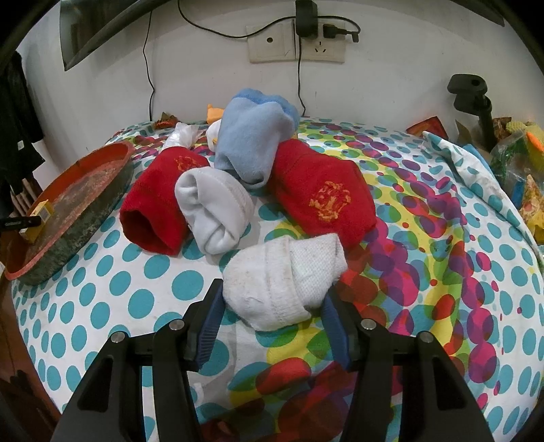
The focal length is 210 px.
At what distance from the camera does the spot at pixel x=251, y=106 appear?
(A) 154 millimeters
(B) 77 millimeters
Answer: (A) 154 millimeters
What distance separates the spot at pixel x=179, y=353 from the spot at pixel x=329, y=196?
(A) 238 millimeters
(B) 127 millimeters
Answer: (B) 127 millimeters
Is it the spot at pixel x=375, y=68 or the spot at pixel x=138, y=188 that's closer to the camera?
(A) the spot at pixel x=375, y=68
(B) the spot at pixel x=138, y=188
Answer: (B) the spot at pixel x=138, y=188
